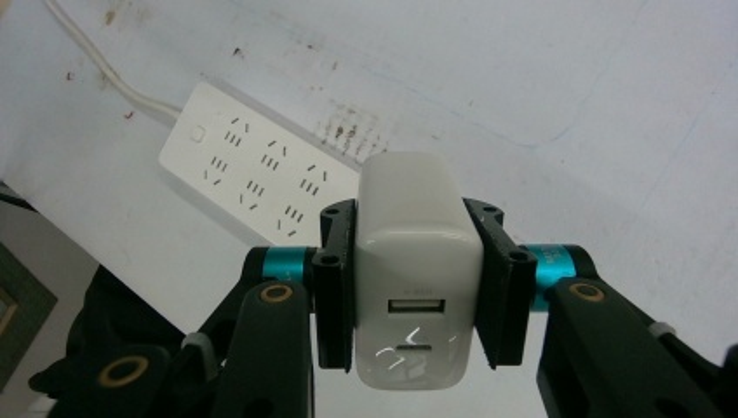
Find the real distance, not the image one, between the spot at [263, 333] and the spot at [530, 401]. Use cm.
28.9 centimetres

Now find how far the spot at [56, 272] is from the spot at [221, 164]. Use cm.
150.2 centimetres

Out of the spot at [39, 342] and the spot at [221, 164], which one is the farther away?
the spot at [39, 342]

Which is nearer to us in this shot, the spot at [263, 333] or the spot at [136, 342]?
the spot at [263, 333]

